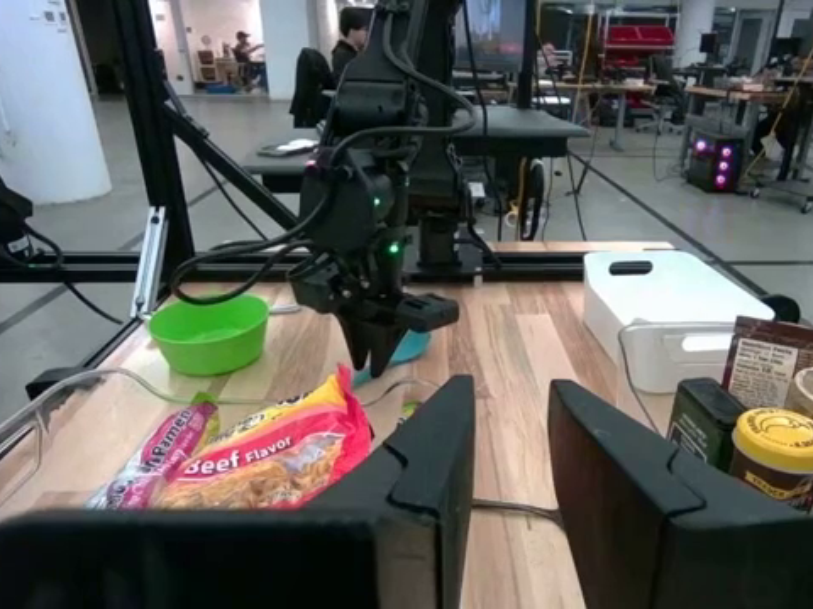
**After a top-bottom mirror of this image, would the yellow-lidded jar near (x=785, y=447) sit in the right or left half?**
Right.

**Suppose an object were set at the exact midpoint of the yellow-lidded jar and the ramen packet near (x=268, y=464). Would it show up left of the yellow-lidded jar in the image?**
Yes.

